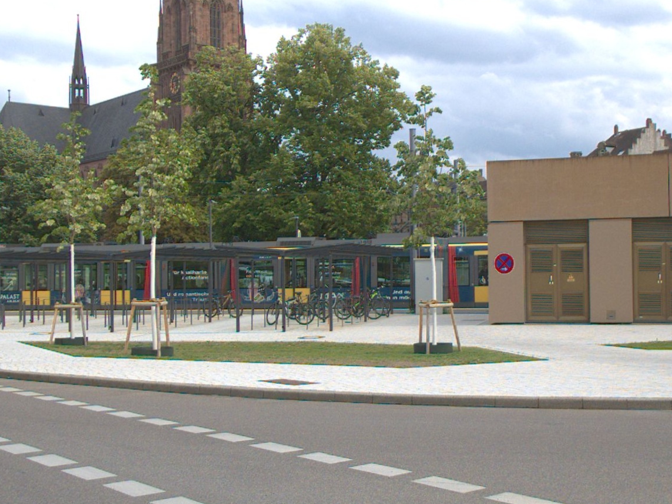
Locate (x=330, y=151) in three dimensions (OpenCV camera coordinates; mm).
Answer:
(-401, -7337, 72294)

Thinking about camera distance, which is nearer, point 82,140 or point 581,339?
point 581,339

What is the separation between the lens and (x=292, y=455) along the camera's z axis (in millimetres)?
7844

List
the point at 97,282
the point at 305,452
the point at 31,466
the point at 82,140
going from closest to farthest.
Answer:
the point at 31,466 < the point at 305,452 < the point at 82,140 < the point at 97,282

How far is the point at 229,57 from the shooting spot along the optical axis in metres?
80.0

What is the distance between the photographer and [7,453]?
8127 millimetres

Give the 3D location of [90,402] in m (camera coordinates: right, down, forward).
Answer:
(-3.00, 1.75, 11.58)

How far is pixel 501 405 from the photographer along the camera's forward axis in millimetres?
11239

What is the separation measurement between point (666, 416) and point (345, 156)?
2574 inches

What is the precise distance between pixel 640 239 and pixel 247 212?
50083mm

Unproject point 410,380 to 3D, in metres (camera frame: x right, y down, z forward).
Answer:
(1.04, 1.71, 13.20)

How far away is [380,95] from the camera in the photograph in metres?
72.7

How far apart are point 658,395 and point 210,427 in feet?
17.5

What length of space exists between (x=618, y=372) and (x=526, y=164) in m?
13.8

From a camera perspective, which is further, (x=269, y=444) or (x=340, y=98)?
(x=340, y=98)

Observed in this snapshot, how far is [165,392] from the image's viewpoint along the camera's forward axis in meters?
13.1

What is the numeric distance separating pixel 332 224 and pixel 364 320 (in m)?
41.4

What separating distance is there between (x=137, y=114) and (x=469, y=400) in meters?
11.7

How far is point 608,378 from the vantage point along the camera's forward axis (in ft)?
44.0

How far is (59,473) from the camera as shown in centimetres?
721

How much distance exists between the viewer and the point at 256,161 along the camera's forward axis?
3142 inches

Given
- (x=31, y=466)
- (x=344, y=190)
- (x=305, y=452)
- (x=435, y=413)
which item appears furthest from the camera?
(x=344, y=190)

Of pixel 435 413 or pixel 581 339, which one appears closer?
pixel 435 413
